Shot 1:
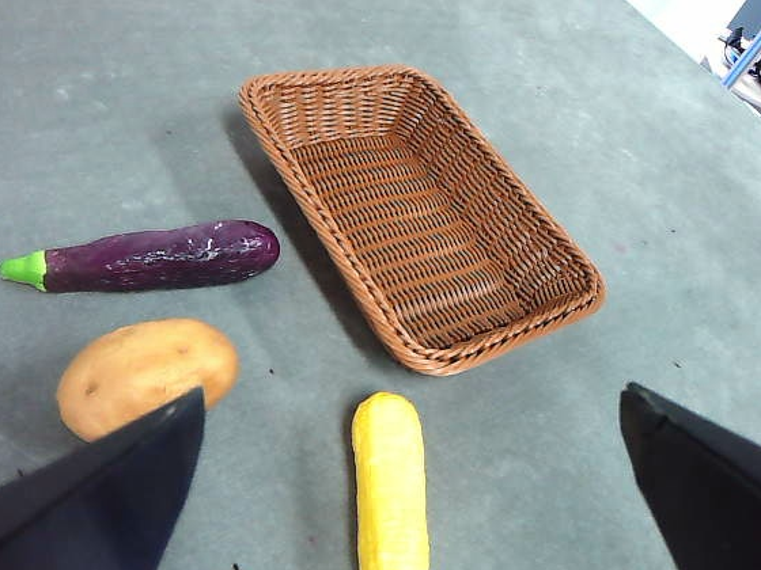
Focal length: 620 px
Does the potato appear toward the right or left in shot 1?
Left
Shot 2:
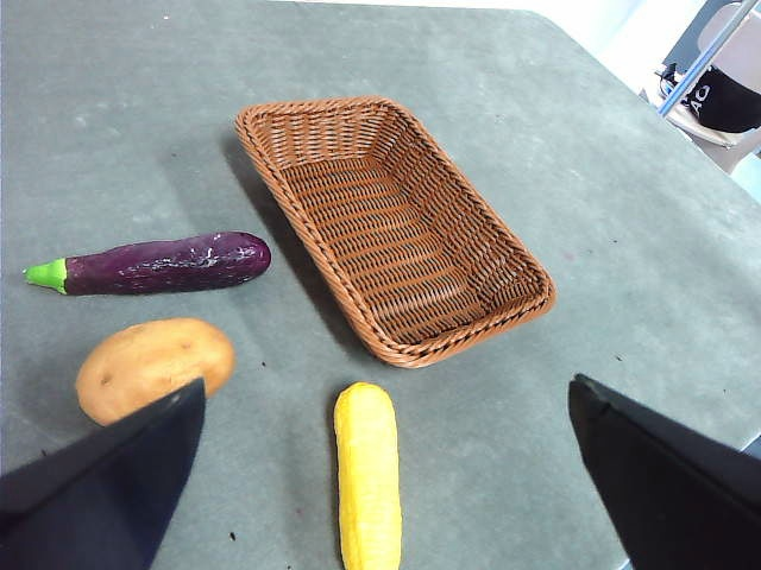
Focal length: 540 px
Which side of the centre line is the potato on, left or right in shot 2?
Left
